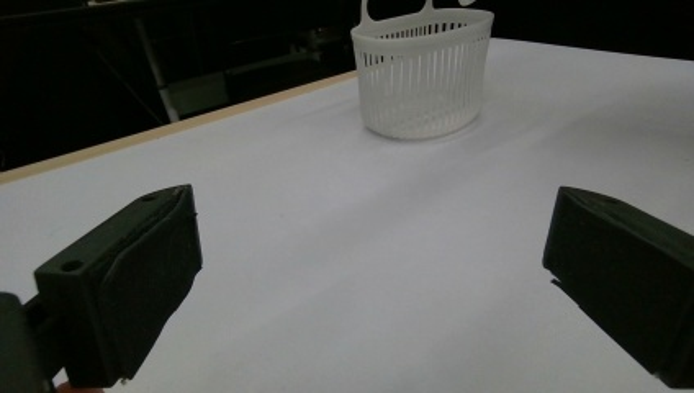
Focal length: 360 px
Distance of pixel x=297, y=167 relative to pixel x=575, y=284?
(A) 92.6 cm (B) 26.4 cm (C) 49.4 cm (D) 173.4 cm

(B) 26.4 cm

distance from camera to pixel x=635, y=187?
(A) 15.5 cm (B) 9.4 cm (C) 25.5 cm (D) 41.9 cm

(C) 25.5 cm

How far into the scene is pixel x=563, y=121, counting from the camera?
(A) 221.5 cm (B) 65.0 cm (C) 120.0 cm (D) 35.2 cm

(D) 35.2 cm

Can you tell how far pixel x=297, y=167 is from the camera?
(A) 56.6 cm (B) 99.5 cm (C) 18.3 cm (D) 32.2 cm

(D) 32.2 cm

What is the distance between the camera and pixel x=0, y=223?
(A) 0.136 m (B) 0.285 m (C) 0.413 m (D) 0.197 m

(B) 0.285 m

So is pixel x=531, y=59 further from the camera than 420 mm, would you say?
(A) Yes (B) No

(A) Yes

